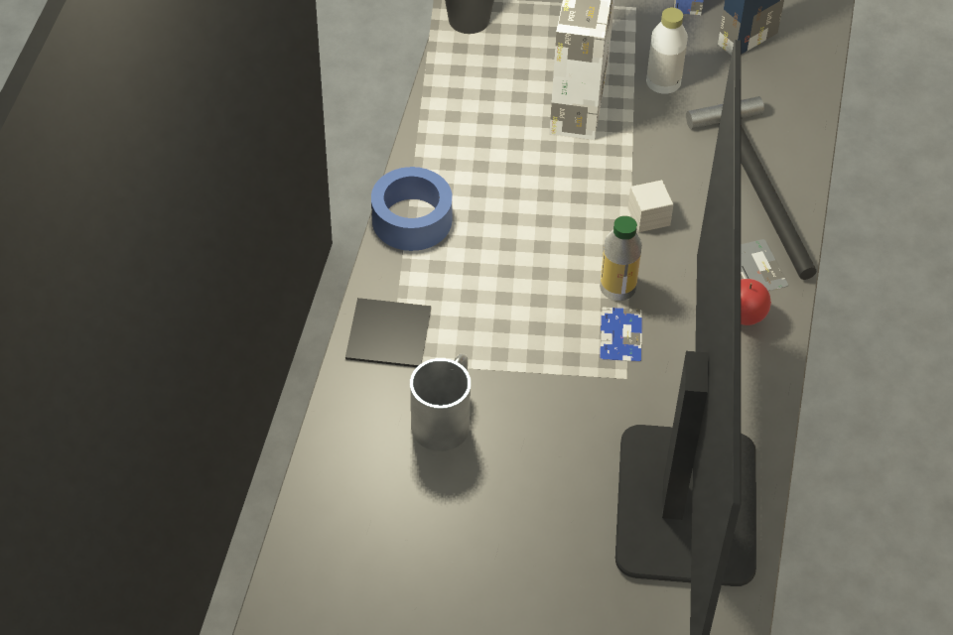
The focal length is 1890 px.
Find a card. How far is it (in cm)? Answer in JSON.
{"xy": [760, 265], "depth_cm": 256.5}
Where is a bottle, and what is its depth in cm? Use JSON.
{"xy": [667, 53], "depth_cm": 269.6}
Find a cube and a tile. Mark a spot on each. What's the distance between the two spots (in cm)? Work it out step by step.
Cube: at (650, 205), depth ≈ 256.7 cm
Tile: at (388, 332), depth ≈ 248.0 cm
Gap in the image plane ≈ 39.2 cm
Depth gap = 256.7 - 248.0 = 8.7 cm
Total distance = √(gap in the image plane² + depth gap²) = √(39.2² + 8.7²) = 40.2 cm
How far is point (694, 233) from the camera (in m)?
2.599
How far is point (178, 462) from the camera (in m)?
2.912
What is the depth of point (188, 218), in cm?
272.5
